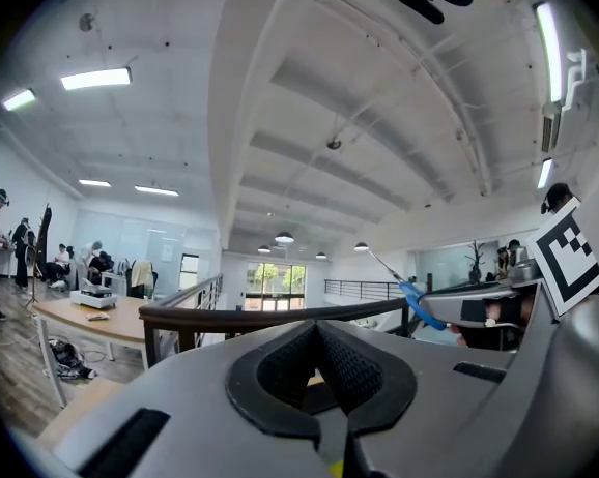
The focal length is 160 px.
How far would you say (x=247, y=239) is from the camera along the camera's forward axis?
6.557 metres

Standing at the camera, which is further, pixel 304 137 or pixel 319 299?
pixel 319 299

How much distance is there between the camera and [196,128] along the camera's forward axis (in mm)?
2470

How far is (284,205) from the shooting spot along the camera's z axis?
536.0 centimetres

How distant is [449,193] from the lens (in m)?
3.442

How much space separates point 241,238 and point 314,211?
3.257 meters

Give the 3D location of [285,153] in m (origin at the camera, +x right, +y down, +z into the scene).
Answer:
(-0.313, -1.814, 3.115)

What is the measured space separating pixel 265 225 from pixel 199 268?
2.998 metres

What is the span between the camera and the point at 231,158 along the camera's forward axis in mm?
1336

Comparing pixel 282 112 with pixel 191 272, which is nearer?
pixel 282 112

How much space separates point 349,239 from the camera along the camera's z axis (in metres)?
6.801

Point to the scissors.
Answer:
[416,299]

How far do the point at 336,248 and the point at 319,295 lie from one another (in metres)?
2.295

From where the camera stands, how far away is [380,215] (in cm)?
586.6

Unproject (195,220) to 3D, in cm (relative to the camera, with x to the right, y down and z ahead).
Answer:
(-329.8, -58.7, 452.6)

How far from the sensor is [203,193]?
4.521 metres

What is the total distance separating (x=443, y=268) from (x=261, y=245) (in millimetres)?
7150

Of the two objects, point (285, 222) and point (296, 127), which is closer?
point (296, 127)
